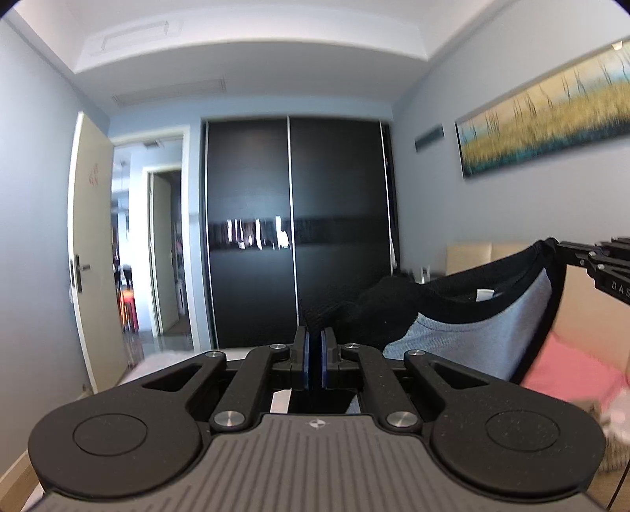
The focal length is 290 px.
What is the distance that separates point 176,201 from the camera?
3.72 m

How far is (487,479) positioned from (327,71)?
249.4 cm

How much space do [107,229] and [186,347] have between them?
1.46 m

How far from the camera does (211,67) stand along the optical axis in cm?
175.9

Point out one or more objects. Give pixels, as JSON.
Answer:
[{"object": "garment", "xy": [472, 315]}]

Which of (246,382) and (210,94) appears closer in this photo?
(246,382)

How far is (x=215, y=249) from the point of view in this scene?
2.43 meters

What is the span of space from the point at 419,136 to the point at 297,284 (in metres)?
1.64

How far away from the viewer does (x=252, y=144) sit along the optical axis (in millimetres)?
2439

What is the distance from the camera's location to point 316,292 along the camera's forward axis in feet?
8.43

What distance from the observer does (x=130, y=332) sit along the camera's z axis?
3.15 m

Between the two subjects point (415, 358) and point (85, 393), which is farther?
point (85, 393)

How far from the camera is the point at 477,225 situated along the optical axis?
1.64 meters

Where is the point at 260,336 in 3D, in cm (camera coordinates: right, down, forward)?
(-48.8, 63.9, 250.2)

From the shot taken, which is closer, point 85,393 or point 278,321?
point 85,393

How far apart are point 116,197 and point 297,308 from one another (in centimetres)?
283.9

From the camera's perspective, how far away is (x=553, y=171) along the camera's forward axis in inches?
39.46

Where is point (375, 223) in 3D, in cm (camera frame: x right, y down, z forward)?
(54.5, -36.4, 266.2)
